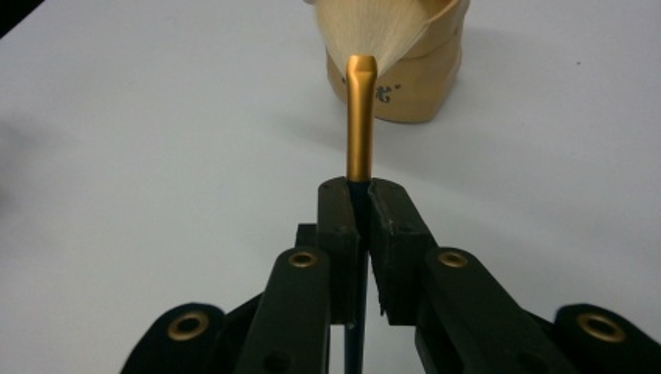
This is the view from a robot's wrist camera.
Q: From the viewpoint of this shot, is the small tan cup seen at x=421, y=80 under 0.09 m away? (yes/no)
A: no
Q: From the viewpoint of this shot, is pixel x=449, y=72 under 0.4 m away? (yes/no)
A: yes
Q: From the viewpoint of this shot, is the gold ferrule seen at x=359, y=117 under 0.21 m away? (yes/no)
A: yes
Q: From the viewpoint of this shot, is pixel x=268, y=158 under 0.097 m away? (yes/no)
A: no
Q: From the viewpoint of this shot, is pixel x=649, y=214 under 0.078 m away? (yes/no)
A: no
Q: From the viewpoint of this shot, is pixel x=431, y=170 under 0.1 m away? (yes/no)
A: no
